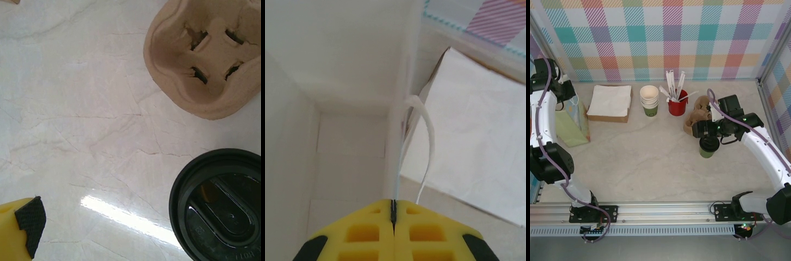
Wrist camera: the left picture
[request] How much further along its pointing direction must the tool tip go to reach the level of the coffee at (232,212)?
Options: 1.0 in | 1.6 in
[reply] 1.6 in
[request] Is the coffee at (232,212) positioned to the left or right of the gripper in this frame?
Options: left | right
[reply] right
